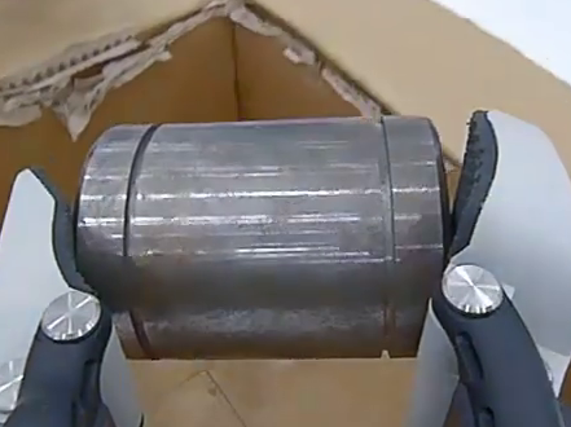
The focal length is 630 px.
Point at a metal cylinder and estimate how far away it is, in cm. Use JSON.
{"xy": [253, 236], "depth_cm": 10.8}
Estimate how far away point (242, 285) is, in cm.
10.8
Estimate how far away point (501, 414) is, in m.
0.07
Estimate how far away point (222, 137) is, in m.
0.12
